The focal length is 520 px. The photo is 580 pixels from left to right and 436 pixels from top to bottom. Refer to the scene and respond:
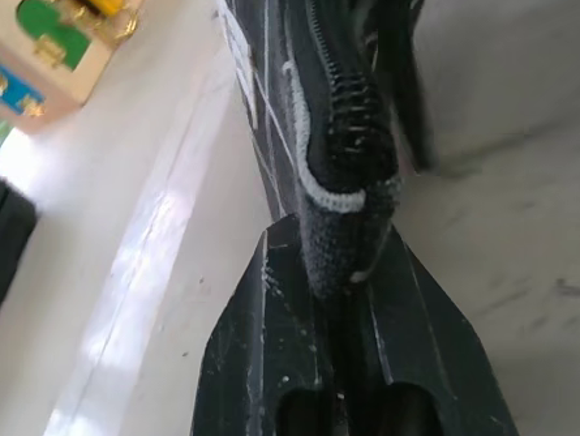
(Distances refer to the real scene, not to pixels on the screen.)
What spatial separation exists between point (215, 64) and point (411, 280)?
0.286 m

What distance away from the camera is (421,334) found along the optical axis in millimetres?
64

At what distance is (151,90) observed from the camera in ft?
1.221

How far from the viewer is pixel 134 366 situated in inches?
8.34

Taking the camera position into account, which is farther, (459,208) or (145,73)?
(145,73)

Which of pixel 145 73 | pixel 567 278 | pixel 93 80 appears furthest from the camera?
pixel 93 80

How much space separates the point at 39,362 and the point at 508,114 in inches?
9.65

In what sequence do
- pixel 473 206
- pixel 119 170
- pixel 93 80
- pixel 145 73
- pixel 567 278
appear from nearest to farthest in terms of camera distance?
pixel 567 278 → pixel 473 206 → pixel 119 170 → pixel 145 73 → pixel 93 80

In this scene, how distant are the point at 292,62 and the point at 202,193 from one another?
192mm

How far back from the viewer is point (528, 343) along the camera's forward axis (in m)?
0.126

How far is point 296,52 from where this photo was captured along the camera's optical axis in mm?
66

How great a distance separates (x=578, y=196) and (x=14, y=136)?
0.550 metres

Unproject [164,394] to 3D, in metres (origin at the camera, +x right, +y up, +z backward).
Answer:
(-0.047, -0.066, -0.192)

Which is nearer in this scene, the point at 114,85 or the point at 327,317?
the point at 327,317

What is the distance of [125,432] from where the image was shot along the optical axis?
194 millimetres

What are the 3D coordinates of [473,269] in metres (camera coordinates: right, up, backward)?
(0.051, -0.014, -0.144)

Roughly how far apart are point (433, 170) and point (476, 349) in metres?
0.115

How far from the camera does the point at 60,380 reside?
23.9cm

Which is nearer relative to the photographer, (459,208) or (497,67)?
(459,208)

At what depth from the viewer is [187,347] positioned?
20.0 cm

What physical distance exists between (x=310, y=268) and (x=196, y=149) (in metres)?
0.228

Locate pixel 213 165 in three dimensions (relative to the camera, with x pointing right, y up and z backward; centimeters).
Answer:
(-3.9, 2.7, -26.2)

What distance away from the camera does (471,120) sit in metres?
0.174
